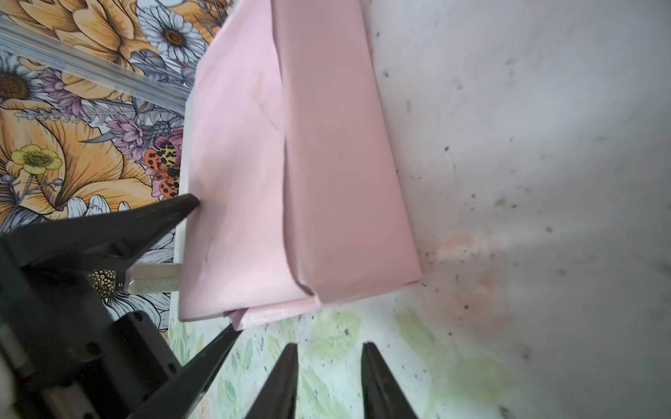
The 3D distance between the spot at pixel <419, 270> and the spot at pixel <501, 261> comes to 3.5 centimetres.
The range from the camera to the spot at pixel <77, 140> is 53.8 centimetres.
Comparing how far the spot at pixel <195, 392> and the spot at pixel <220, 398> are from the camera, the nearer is the spot at pixel <195, 392>.
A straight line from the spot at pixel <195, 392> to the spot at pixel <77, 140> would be 70.9 centimetres long.
